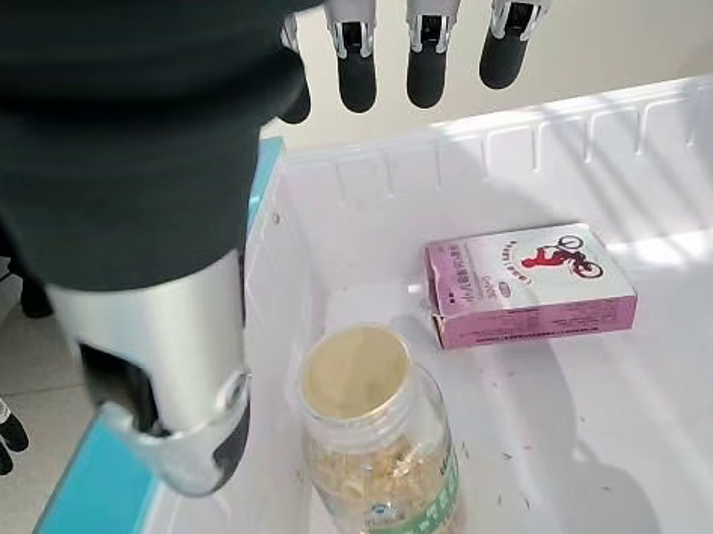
(1) Give me the depth of the pink medicine box.
Solution: 269 mm
(2) Length of the pink medicine box (longest side)?
Solution: 112 mm
(3) Measure the straight-line distance from the small lidded jar to the pink medicine box.
Solution: 150 mm
